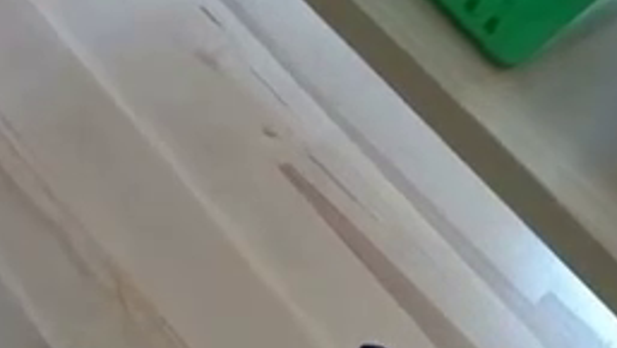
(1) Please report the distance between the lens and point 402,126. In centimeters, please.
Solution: about 40.9 cm
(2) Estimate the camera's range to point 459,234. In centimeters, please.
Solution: about 38.3 cm
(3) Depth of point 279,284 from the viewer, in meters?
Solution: about 0.329 m
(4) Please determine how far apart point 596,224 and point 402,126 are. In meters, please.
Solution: about 0.220 m
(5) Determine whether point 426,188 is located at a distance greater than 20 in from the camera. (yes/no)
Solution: no
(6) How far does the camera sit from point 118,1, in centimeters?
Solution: about 38.6 cm
